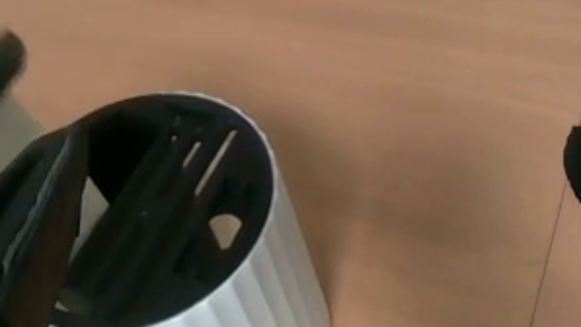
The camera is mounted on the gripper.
### Quick one: depth of the point at (219, 94)? Measure in cm.
60.7 cm.

### What's the camera's distance to the point at (213, 195)? Measure in cm.
33.8 cm.

### Find the distance between the point at (412, 162) and the camera. Measure in cm.
52.0 cm.

